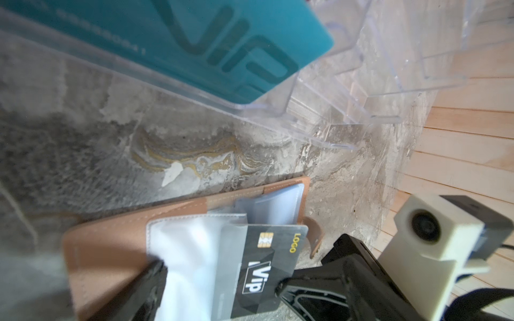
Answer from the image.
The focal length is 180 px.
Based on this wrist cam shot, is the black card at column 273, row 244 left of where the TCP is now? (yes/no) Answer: No
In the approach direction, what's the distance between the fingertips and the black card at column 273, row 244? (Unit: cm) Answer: 2.4 centimeters
